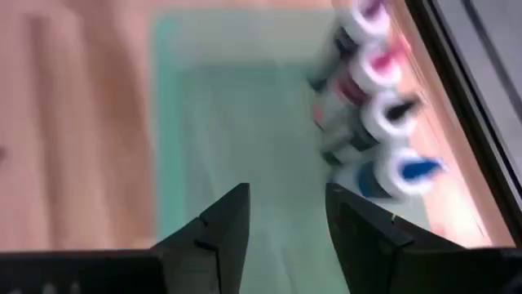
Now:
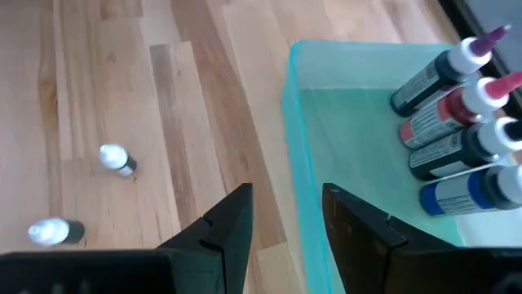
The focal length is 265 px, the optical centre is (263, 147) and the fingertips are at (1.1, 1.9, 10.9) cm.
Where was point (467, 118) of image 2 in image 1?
[360, 98]
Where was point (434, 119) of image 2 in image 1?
[337, 98]
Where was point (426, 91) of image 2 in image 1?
[332, 65]
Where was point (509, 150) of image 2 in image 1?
[389, 136]
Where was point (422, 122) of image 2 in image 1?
[330, 101]
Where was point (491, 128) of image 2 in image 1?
[373, 112]
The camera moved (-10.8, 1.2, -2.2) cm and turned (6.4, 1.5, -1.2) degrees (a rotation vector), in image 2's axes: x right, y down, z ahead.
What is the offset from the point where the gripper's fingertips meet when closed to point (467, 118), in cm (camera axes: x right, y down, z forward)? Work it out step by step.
Same point in image 1: (360, 98)
Lens distortion: small
With the camera's turn undone = (360, 98) rotated by (-6.4, -1.5, 1.2) degrees = (352, 130)
Disparity in x = 352 - 467 = -115 px
Pixels from centre = 352 - 263 = 89 px
Depth = (focal length * move right - pixels from centre * move ahead) / disparity = (265 * (-10.8) - 89 * (-2.2)) / (-115) = (-2862 - (-195.8)) / (-115) = -2666.2 / (-115) = 23.2 cm
Right of the camera ≈ 18.1 cm
Down from the camera ≈ -2.6 cm
Offset = (right, down, depth) - fingertips = (18.1, -2.6, 23.2) - (1.1, 1.9, 10.9) = (17.0, -4.5, 12.3) cm
Between the fingers? no
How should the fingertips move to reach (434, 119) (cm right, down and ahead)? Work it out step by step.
Same point in image 1: (337, 98)
Lens distortion: small
With the camera's turn undone = (337, 98) rotated by (-6.4, -1.5, 1.2) degrees = (329, 130)
Disparity in x = 329 - 434 = -105 px
Pixels from centre = 329 - 263 = 66 px
Depth = (focal length * move right - pixels from centre * move ahead) / disparity = (265 * (-10.8) - 66 * (-2.2)) / (-105) = (-2862 - (-145.2)) / (-105) = -2716.8 / (-105) = 25.9 cm
Right of the camera ≈ 16.9 cm
Down from the camera ≈ -2.7 cm
Offset = (right, down, depth) - fingertips = (16.9, -2.7, 25.9) - (1.1, 1.9, 10.9) = (15.8, -4.6, 15.0) cm
Between the fingers? no
